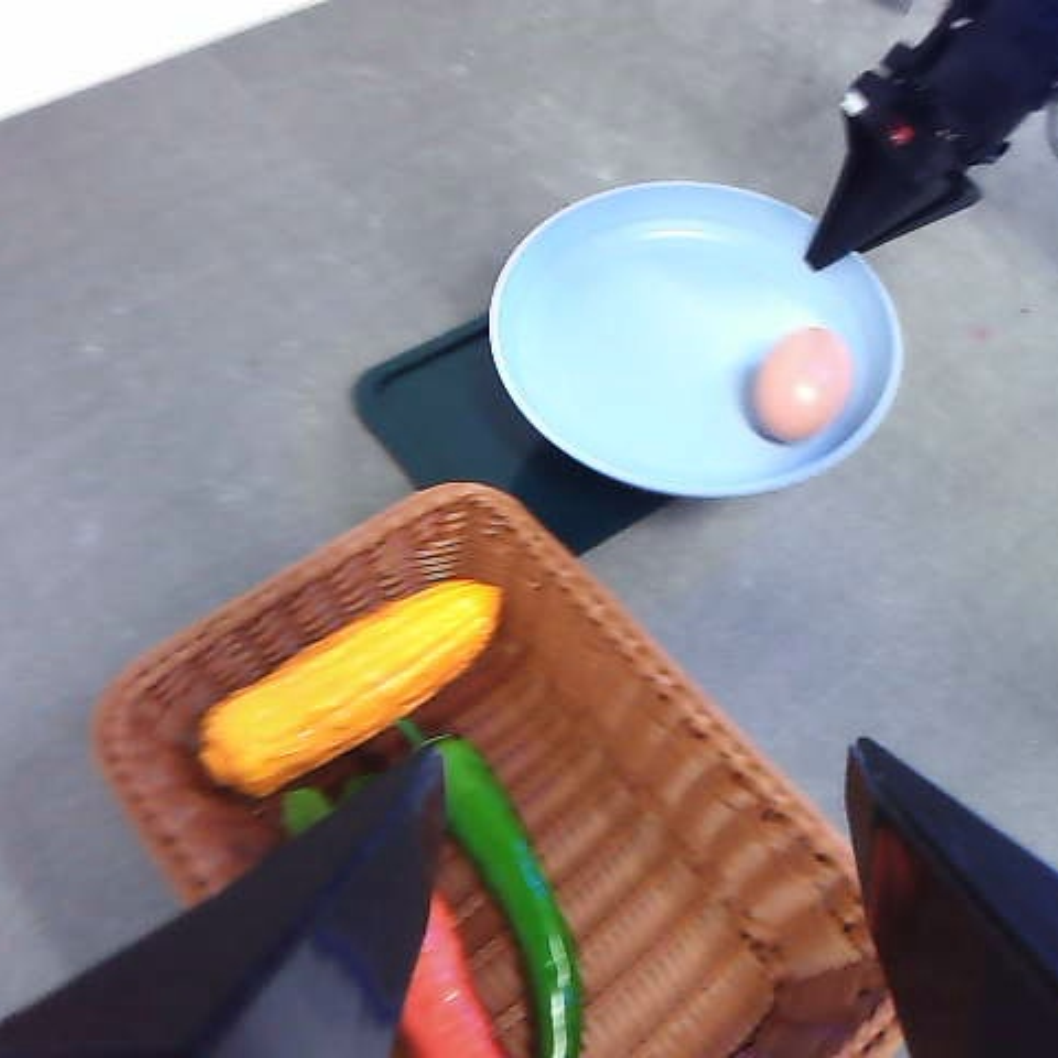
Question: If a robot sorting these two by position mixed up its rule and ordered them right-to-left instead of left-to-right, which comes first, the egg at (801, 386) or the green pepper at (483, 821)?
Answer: the egg

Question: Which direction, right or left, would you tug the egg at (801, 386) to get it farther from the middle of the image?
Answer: right

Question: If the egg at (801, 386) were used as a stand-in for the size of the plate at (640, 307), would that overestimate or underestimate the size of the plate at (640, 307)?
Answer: underestimate

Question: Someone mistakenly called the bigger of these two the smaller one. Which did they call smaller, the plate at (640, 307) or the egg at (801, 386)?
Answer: the plate

